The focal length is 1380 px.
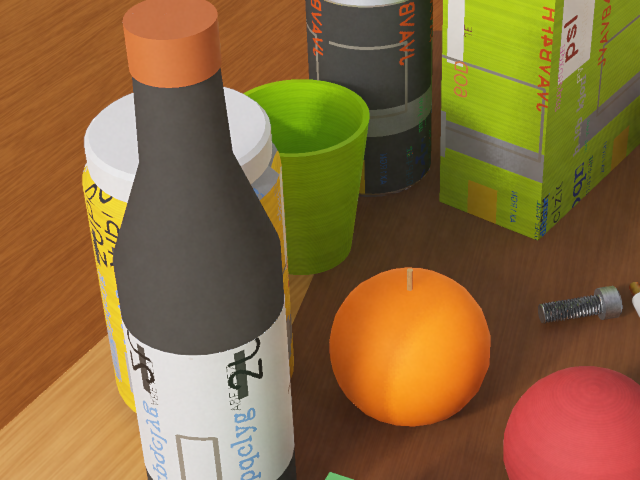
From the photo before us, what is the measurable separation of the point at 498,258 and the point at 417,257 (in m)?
0.041

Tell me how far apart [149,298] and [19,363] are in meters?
0.606

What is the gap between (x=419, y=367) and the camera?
22.50 inches

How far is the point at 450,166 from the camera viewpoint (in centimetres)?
72.9

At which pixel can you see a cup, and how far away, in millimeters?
(320, 173), 656 millimeters

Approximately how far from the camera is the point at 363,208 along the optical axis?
74.6cm

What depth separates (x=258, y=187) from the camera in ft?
1.821

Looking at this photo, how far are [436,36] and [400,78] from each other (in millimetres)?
196

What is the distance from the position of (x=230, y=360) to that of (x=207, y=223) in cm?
5.5

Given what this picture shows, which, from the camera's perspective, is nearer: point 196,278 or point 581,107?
point 196,278

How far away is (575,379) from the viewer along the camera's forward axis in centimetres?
53.7

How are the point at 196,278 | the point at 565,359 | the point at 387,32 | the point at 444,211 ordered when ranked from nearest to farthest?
the point at 196,278 < the point at 565,359 < the point at 387,32 < the point at 444,211

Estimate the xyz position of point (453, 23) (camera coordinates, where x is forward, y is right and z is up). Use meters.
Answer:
(0.678, 0.066, 0.106)

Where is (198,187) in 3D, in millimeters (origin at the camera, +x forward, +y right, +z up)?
(457, -40, 17)

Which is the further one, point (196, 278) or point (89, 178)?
point (89, 178)

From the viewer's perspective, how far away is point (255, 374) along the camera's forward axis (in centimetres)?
49.7

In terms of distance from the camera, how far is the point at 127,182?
0.536m

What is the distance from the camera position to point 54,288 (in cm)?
105.8
